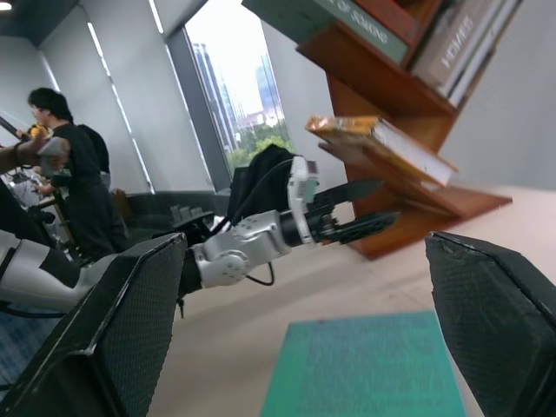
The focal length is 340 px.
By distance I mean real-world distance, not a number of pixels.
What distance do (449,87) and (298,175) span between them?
0.268m

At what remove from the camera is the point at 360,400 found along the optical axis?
0.857 feet

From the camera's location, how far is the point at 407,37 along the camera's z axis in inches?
17.34

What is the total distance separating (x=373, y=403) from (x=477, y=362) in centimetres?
21.7

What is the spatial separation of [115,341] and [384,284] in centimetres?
42.0

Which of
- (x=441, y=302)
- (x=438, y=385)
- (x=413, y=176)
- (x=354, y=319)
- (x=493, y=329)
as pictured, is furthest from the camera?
(x=413, y=176)

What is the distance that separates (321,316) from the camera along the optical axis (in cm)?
41.1

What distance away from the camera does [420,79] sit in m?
0.464

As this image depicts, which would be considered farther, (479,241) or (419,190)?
(419,190)

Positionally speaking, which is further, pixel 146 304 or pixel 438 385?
pixel 438 385

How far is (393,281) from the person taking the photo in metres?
0.437

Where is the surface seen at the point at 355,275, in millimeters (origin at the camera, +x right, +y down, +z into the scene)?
(114, 93, 478)

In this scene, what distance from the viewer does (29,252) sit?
37.3 cm

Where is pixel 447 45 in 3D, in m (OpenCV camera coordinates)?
(0.230, -0.218, 0.444)

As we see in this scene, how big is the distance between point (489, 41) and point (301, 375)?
0.501 meters

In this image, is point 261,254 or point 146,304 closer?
point 146,304

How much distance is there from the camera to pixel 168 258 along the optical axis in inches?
3.34

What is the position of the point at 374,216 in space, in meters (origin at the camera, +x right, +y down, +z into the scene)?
(0.123, 0.009, 0.418)

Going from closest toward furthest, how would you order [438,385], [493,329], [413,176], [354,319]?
[493,329] < [438,385] < [354,319] < [413,176]

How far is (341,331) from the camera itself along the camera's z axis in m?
0.343

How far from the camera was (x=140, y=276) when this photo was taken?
0.232 ft

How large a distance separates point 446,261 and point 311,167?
335 millimetres

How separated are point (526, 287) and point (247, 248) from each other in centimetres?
35.4
